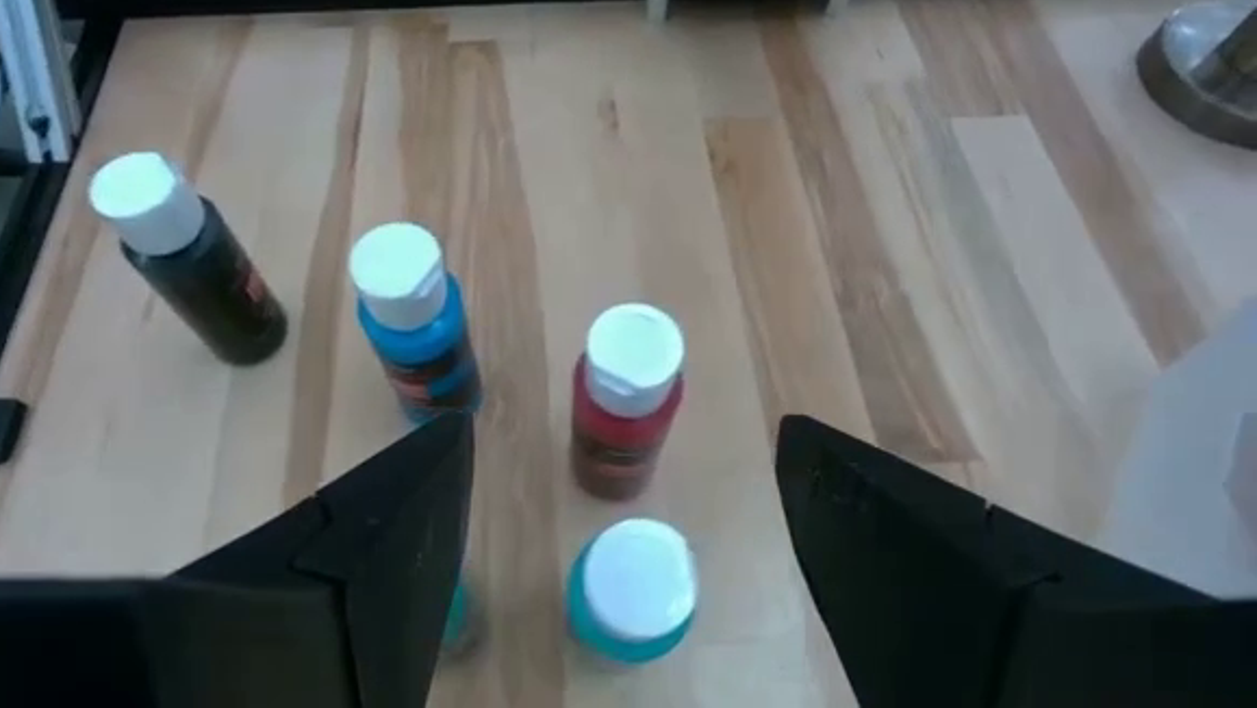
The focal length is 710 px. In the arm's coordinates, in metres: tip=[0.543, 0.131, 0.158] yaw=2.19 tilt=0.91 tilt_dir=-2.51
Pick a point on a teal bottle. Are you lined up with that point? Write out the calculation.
Teal bottle: pixel (632, 583)
Spot straight below the gripper: (611, 548)
Offset right in the image ≈ 0.005 m
Offset up in the image ≈ -0.007 m
Image right, in the arm's axes = (cos(yaw), sin(yaw)) = (cos(2.19), sin(2.19)) = (-0.580, 0.814)
Image up, in the arm's axes = (-sin(yaw), cos(yaw)) = (-0.814, -0.580)
Move = offset right × image right + offset up × image up = 0.005 × (-0.580, 0.814) + (-0.007) × (-0.814, -0.580) = (0.003, 0.008) m
Goal = tip + move = (0.543, 0.131) + (0.003, 0.008) = (0.546, 0.139) m
Distance to move = √(0.003² + 0.008²) = 0.009 m
Lined up (within 0.02 m)? 0.009 < 0.02, so yes
